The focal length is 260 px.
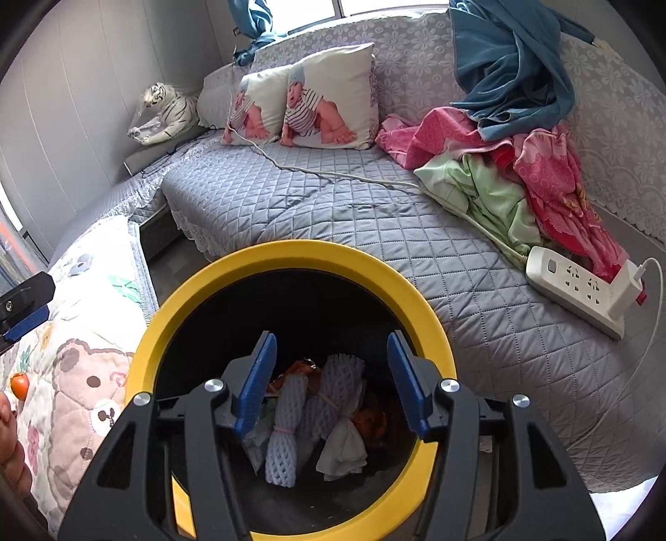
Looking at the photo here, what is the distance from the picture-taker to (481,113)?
39.8cm

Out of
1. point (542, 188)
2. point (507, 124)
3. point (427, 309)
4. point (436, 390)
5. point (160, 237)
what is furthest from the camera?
point (160, 237)

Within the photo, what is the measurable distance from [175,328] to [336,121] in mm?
713

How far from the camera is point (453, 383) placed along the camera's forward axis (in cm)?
7.5

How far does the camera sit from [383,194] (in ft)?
1.557

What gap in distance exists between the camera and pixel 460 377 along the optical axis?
0.248m

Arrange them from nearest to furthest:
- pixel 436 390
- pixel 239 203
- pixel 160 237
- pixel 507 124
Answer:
pixel 436 390 → pixel 507 124 → pixel 239 203 → pixel 160 237

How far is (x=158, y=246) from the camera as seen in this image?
120.4cm

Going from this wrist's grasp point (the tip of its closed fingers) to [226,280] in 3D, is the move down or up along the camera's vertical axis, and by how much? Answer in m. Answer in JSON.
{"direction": "up", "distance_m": 0.026}

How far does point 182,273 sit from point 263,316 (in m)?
1.105

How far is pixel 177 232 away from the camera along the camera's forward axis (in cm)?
127.1

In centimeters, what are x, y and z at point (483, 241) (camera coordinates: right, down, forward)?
(23.3, -4.4, 34.5)

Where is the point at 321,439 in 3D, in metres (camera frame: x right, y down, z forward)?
(-0.015, 0.227, 0.289)

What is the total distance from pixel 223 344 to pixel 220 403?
217 mm

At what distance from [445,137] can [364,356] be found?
1.366 ft

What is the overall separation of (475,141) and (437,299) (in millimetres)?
304

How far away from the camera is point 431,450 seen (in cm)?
11.1

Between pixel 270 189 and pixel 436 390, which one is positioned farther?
pixel 270 189

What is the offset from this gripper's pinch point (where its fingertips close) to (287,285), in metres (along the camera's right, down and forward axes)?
(-0.046, -0.021, 0.124)

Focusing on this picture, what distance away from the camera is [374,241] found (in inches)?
14.83

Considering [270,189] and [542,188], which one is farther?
[270,189]

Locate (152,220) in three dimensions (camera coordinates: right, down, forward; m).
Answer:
(-0.965, -0.267, 1.105)

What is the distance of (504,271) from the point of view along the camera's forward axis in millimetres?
296

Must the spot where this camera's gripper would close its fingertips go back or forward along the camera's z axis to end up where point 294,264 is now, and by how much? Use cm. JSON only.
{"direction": "forward", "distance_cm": 11.1}

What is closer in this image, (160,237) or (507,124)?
(507,124)

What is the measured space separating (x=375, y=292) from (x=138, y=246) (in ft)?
1.814

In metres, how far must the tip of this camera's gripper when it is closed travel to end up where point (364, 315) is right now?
0.105
